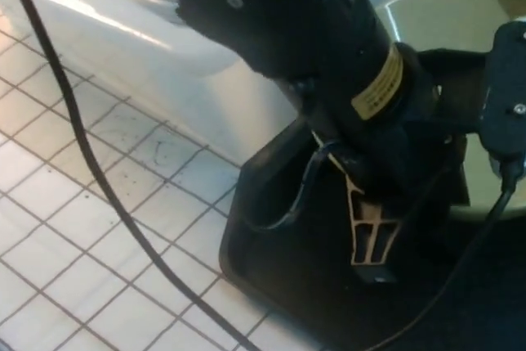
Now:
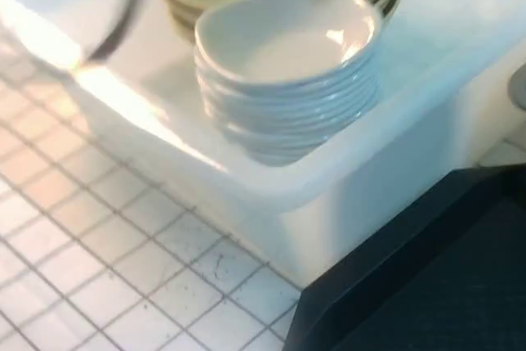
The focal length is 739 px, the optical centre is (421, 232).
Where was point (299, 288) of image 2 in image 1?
[238, 166]
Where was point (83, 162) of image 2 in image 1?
[10, 61]
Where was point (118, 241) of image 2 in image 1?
[53, 137]
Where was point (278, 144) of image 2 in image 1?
hidden
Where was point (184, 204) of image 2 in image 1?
[117, 95]
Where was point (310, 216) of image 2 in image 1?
[239, 83]
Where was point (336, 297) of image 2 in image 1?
[276, 168]
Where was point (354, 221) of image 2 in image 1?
hidden
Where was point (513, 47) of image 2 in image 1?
out of view
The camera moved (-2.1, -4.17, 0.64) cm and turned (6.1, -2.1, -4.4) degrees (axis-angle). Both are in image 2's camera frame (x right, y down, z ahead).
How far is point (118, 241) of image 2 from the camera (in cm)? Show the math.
Match in image 1: (53, 137)
Lens distortion: small
Corrected for the turn = (53, 137) rotated by (-6.1, 2.1, 4.4) degrees = (95, 191)
Shift in y = 191 - 241 = -50 px
Pixels from centre = 191 - 232 = -41 px
Depth = (focal length × move down - pixels from centre × move ahead) / shift = (739 × (-4.17) - (-41) × 0.64) / (-50) = (-3081.63 - (-26.24)) / (-50) = -3055.39 / (-50) = 61.1 cm
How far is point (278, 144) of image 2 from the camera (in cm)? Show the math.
Match in image 1: hidden, so can't triangulate
Depth by eye ≈ 51.8 cm
